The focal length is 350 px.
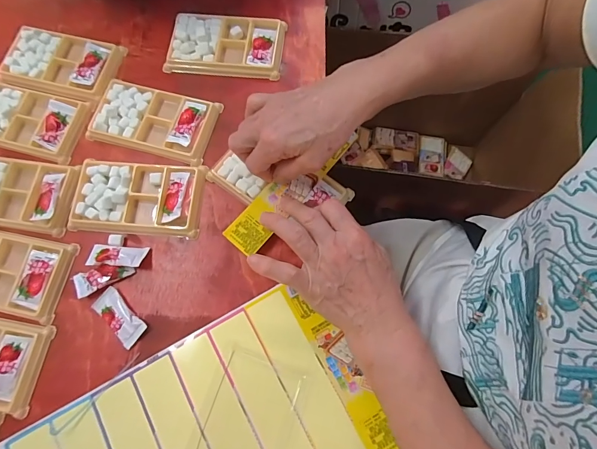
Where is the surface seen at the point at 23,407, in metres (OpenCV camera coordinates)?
(-0.254, 0.168, 0.321)

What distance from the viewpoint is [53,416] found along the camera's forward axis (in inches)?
12.58

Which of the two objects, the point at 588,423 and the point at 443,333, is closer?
the point at 588,423

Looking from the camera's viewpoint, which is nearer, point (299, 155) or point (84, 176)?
point (299, 155)

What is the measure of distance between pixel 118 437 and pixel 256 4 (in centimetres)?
49.3

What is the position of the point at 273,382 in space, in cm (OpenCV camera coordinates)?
(-2.3, 14.5, 32.3)

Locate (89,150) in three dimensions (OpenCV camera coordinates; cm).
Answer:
(-23.9, -8.5, 39.5)

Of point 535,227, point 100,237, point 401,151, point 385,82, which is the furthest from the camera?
point 401,151

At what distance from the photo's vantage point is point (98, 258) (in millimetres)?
346

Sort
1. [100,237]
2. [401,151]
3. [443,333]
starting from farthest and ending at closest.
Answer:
[401,151], [100,237], [443,333]

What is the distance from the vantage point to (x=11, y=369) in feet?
1.058

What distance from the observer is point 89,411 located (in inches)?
12.62

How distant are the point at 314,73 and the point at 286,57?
4.1 cm

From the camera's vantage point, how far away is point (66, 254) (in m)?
0.355

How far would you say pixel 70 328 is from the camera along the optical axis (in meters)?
0.342

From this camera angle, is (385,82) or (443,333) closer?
(385,82)

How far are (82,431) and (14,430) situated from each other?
66 millimetres

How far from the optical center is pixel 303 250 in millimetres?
297

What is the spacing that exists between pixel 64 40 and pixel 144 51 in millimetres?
97

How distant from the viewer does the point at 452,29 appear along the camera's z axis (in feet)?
0.996

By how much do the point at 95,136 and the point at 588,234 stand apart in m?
0.450

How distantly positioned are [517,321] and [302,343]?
177mm
